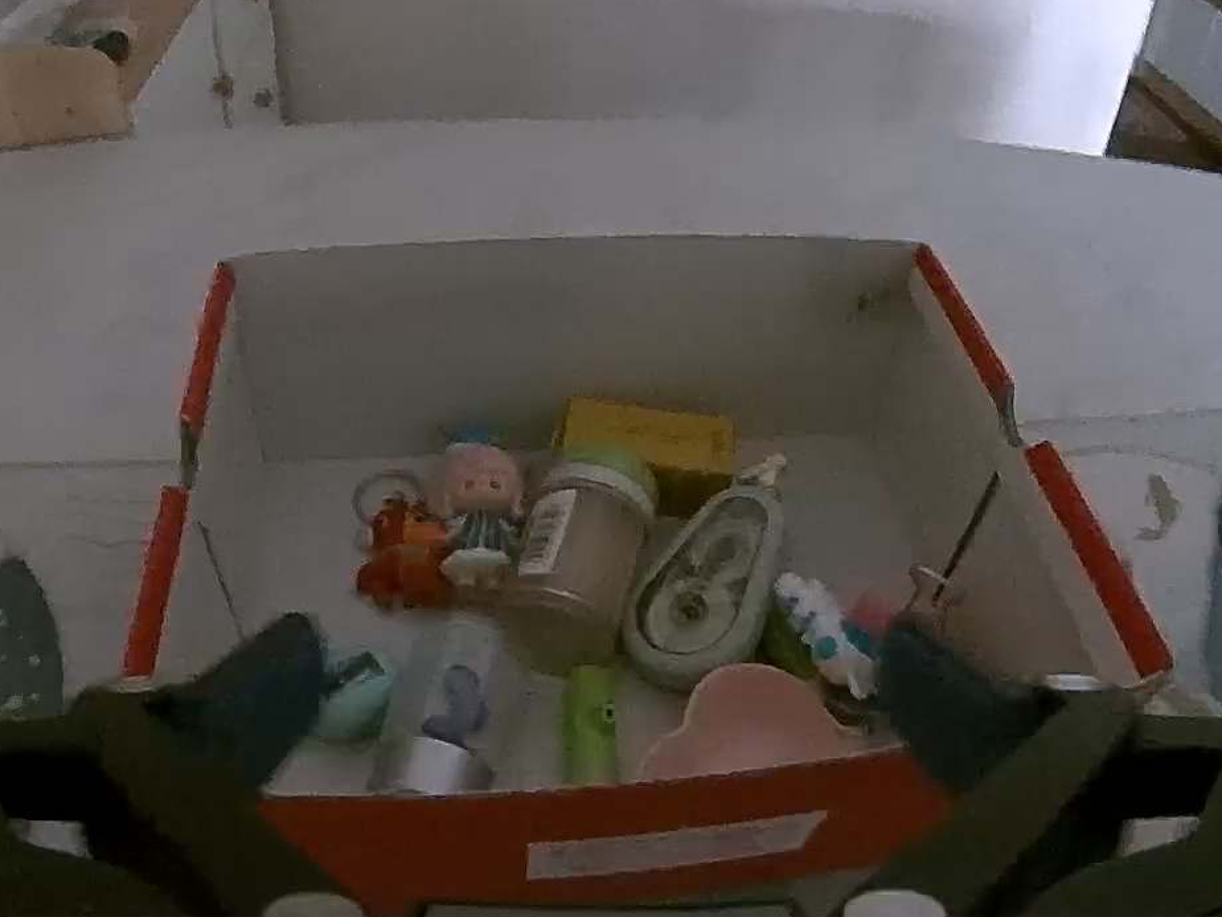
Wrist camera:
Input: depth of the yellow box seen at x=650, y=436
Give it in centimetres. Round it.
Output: 40 centimetres
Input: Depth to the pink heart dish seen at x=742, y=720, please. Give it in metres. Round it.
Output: 0.32 metres
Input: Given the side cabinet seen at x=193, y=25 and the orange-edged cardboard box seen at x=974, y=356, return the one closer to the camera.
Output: The orange-edged cardboard box
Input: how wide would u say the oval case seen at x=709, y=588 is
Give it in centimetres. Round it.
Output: 5 centimetres
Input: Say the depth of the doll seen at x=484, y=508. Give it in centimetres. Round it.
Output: 38 centimetres
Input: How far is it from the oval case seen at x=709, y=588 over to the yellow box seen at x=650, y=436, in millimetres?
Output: 71 millimetres
